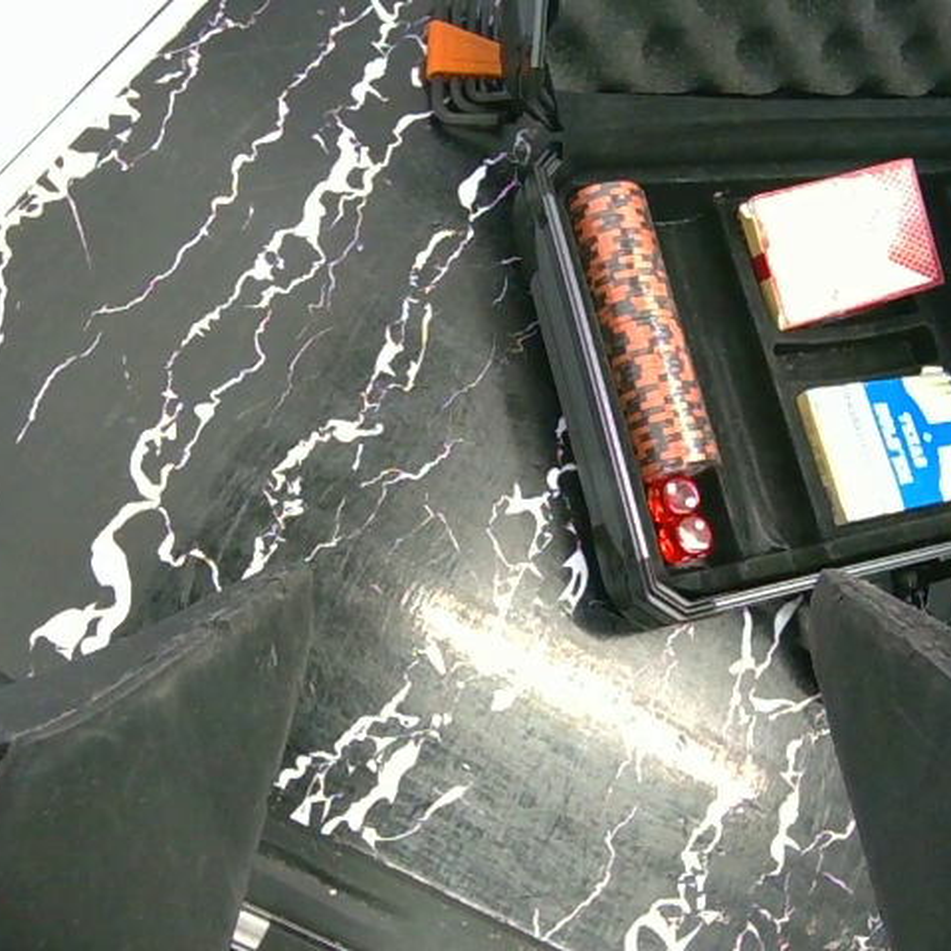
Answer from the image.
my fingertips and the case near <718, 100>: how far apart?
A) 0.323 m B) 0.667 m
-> A) 0.323 m
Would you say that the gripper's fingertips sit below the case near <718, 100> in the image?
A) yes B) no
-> A) yes
